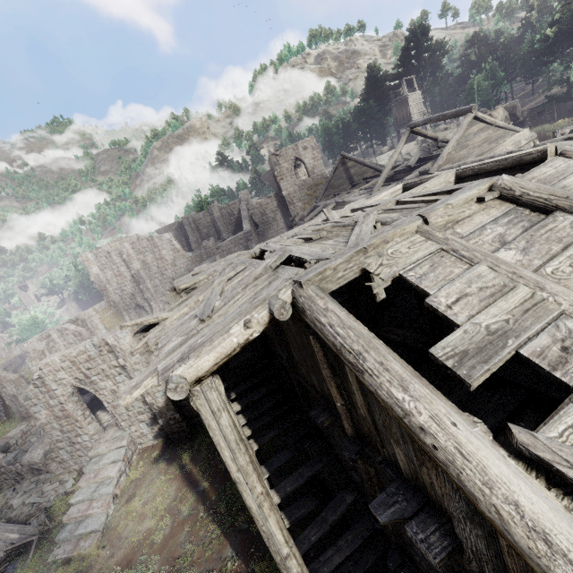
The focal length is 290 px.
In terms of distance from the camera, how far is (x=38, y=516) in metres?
15.5

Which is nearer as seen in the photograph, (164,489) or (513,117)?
(164,489)

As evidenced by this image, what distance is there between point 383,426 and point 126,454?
1827cm

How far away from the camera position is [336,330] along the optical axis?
3.93 metres

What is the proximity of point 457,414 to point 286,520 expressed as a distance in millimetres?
6232

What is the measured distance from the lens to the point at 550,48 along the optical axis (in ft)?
136

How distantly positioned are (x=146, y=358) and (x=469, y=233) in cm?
1588

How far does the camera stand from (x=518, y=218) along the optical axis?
512cm

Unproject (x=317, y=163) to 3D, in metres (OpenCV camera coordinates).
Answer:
(3.84, -15.29, 35.59)

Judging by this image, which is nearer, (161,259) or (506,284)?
(506,284)

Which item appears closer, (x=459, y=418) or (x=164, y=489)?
(x=459, y=418)

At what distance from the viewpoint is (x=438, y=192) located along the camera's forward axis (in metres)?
6.75

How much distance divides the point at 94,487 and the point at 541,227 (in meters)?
21.6

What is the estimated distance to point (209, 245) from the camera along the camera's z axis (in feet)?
111

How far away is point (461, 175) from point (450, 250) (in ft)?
17.6

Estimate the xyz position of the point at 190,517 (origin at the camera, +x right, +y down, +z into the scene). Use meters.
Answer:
(-4.37, 10.47, 13.01)

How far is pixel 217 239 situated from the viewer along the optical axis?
43.2 meters

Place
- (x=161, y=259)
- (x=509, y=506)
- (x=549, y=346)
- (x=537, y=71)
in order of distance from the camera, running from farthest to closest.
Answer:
(x=537, y=71) > (x=161, y=259) > (x=549, y=346) > (x=509, y=506)

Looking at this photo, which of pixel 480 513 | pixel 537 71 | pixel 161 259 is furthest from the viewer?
pixel 537 71

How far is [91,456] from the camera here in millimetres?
17000

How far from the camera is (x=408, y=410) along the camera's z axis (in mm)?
3090

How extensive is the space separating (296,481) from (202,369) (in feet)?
17.0

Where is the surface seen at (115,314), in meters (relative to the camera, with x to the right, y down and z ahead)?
(-20.93, 3.46, 35.16)
